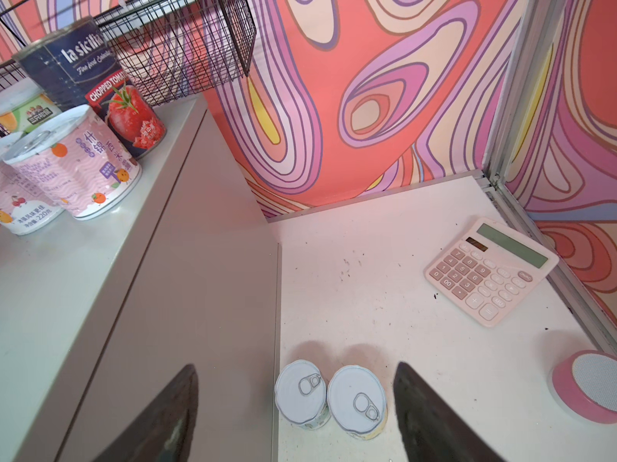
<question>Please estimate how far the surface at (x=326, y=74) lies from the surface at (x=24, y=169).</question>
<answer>Around 44.9cm.</answer>
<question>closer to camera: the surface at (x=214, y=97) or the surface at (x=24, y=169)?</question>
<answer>The surface at (x=24, y=169).</answer>
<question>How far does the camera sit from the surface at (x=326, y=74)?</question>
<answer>Around 48.2cm.</answer>
